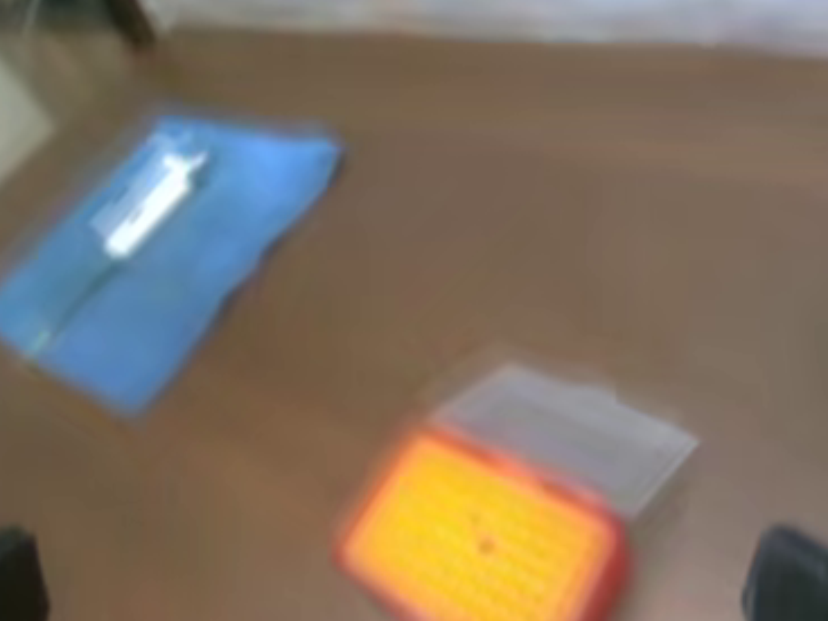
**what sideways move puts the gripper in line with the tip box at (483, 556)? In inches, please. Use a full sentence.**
Taken left-right from the claw, the tip box at (483, 556) is located 1.5 inches to the right.

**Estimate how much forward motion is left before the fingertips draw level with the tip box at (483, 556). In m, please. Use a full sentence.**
Looking down the gripper's axis, the fingertips are behind the tip box at (483, 556) by 0.182 meters.

